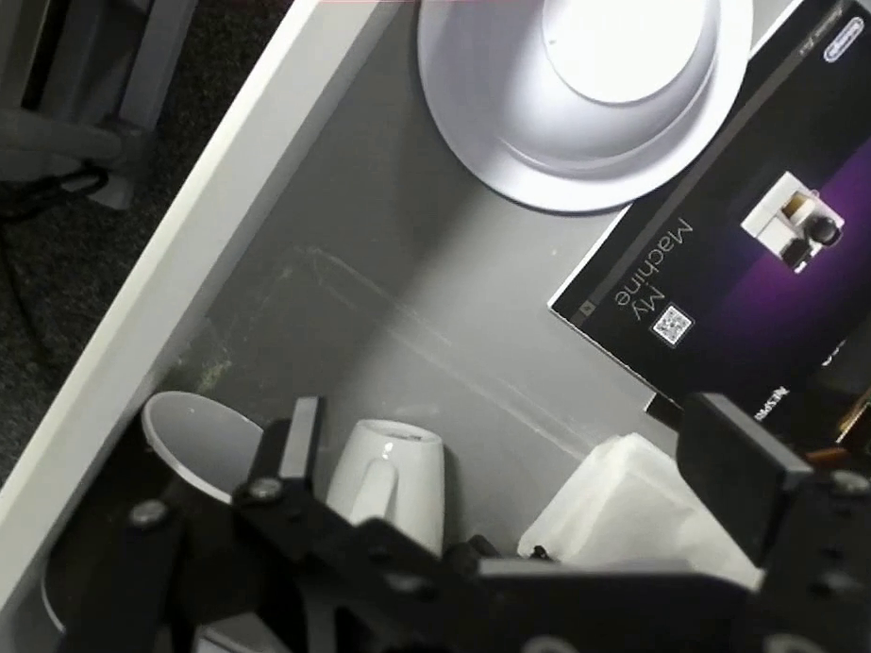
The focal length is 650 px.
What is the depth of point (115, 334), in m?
0.209
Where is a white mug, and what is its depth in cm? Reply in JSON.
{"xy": [389, 475], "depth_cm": 30.8}
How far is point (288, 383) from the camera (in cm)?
35.4
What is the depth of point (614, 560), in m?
0.358
